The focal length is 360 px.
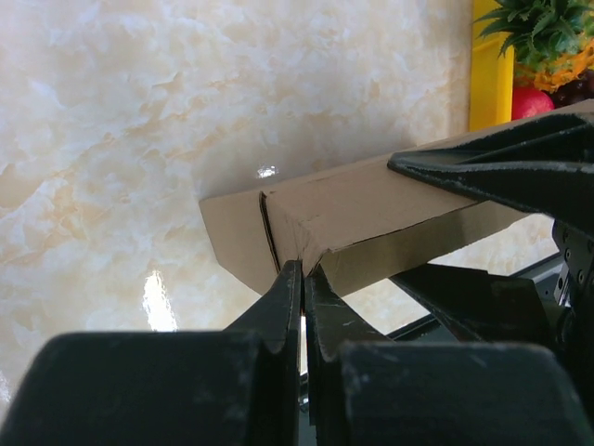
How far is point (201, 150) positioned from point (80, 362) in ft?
1.026

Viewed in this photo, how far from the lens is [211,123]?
1.080ft

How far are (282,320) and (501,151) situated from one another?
0.121 m

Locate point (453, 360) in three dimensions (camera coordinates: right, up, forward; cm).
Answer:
(1.4, -1.2, 3.2)

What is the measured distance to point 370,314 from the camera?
1.364 feet

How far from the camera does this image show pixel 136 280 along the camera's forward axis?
1.015ft

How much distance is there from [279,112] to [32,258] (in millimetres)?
244

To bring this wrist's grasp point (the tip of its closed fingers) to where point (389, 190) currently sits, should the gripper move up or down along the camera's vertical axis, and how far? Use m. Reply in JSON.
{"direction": "up", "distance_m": 0.034}

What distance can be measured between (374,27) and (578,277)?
0.349 m

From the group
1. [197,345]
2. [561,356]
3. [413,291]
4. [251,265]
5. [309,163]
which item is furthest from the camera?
[309,163]

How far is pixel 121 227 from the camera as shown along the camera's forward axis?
0.993 ft

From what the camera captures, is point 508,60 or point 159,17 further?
point 508,60

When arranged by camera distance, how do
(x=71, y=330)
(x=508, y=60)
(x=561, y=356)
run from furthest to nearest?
(x=508, y=60)
(x=71, y=330)
(x=561, y=356)

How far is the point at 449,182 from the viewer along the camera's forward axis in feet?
0.497

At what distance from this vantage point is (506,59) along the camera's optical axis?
40.0 centimetres

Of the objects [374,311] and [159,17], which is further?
[374,311]

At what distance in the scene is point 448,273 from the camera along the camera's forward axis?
194mm

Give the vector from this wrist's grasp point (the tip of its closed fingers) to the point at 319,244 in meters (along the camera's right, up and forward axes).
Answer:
(0.006, 0.011, -0.016)

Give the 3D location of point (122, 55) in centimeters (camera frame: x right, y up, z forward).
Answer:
(-14.8, 13.9, 29.6)

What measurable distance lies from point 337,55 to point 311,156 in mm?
112

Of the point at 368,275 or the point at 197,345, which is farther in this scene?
the point at 368,275

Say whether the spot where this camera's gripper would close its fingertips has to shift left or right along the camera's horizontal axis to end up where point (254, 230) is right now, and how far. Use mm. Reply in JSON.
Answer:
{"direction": "left", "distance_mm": 26}

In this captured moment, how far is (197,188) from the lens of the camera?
12.88 inches

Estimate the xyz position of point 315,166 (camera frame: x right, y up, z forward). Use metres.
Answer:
(0.014, 0.059, 0.376)

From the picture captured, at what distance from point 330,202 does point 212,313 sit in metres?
0.224

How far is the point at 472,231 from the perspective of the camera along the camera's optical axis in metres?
0.205

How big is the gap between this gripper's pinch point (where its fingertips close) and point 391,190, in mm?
55
